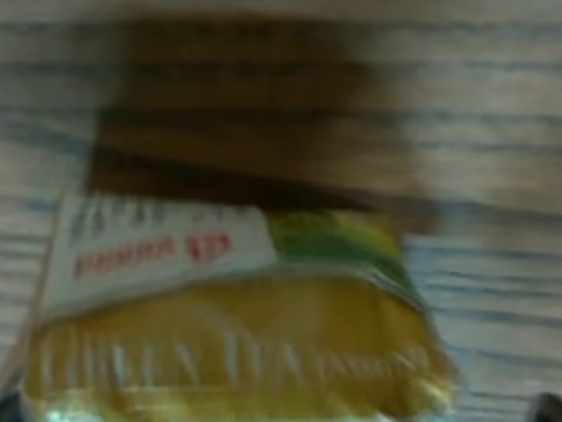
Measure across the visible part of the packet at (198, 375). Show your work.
Physical size ≈ 5.2 cm
Opposite edges: (25, 375), (455, 375)
Size in pixels = 455 − 25 = 430 px
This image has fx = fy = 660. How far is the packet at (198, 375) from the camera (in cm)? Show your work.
Depth = focal length × physical size / size in pixels = 660 × 5.2 / 430 = 8.0 cm
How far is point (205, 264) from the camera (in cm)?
8.8
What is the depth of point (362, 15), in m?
0.10
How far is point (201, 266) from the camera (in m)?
0.09
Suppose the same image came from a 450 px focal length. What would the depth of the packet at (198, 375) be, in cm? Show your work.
Depth = focal length × physical size / size in pixels = 450 × 5.2 / 430 = 5.4 cm
